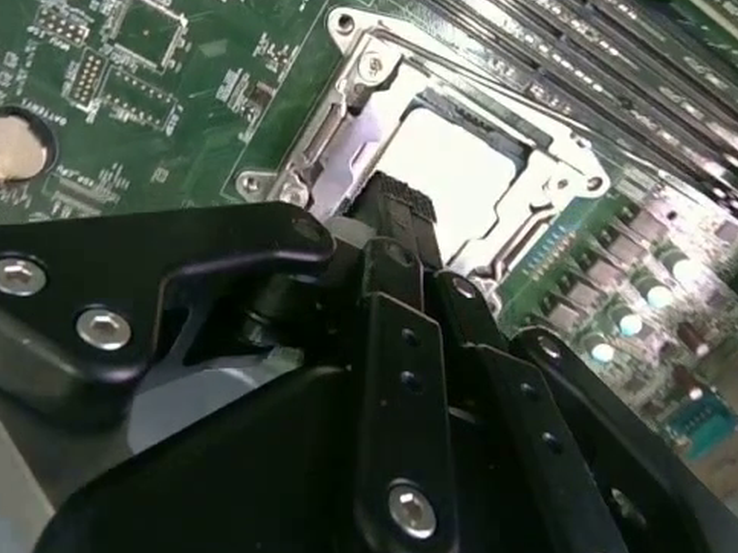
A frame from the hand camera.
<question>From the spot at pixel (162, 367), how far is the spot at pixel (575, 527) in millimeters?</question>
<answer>63 millimetres</answer>
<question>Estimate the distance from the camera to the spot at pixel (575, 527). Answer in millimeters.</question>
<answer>74 millimetres</answer>
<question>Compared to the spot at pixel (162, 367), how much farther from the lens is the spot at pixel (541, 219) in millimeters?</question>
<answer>104 millimetres</answer>
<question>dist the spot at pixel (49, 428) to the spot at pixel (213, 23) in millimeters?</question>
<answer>129 millimetres</answer>
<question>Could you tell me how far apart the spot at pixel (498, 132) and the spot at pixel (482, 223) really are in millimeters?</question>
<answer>30 millimetres</answer>
